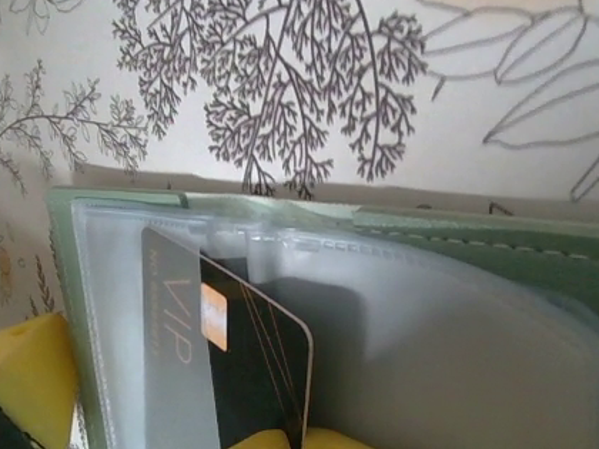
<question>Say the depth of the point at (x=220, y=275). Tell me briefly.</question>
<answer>In camera coordinates, the point at (x=220, y=275) has a depth of 10.6 centimetres.</answer>
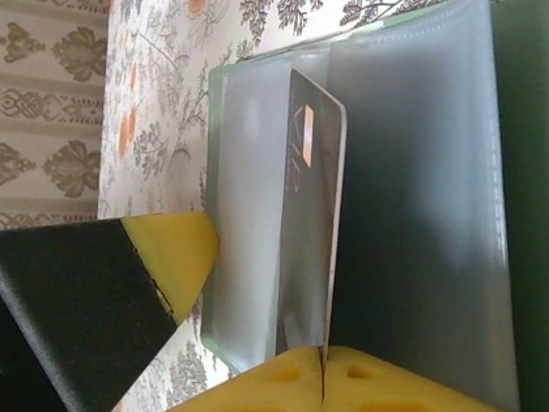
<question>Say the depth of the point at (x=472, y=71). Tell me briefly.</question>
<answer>In camera coordinates, the point at (x=472, y=71) has a depth of 7.6 centimetres.</answer>
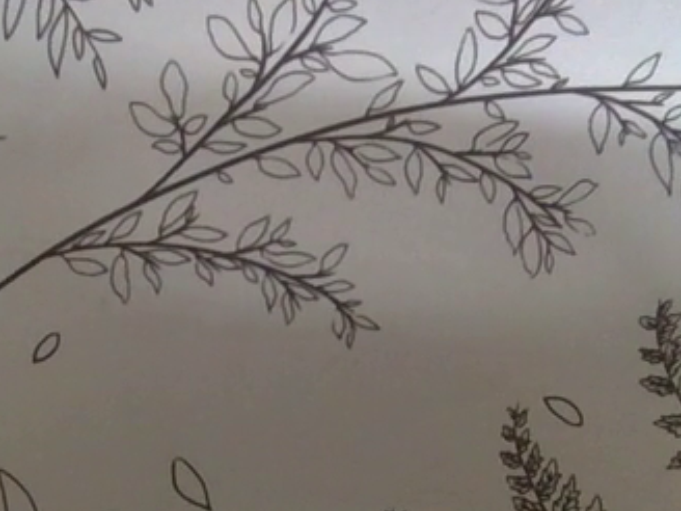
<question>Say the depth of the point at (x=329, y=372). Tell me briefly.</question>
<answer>In camera coordinates, the point at (x=329, y=372) has a depth of 9.0 centimetres.</answer>
